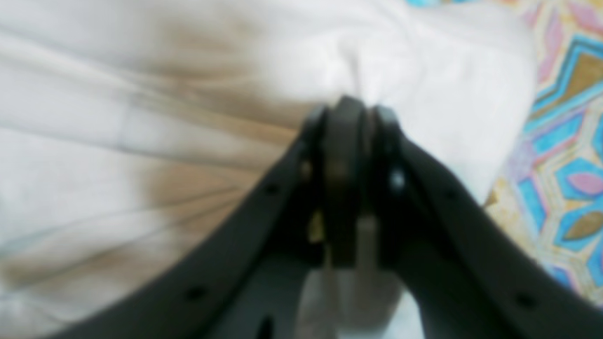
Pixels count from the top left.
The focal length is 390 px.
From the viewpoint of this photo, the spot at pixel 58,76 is 13 cm away.
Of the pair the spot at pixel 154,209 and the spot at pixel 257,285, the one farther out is the spot at pixel 154,209.
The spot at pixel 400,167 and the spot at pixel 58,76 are 11 cm apart.
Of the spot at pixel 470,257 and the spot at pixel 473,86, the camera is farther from the spot at pixel 473,86.
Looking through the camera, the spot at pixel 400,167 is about 9 cm away.
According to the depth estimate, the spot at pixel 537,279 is 6 cm from the camera.
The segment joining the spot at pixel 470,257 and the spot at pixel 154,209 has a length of 10 cm.
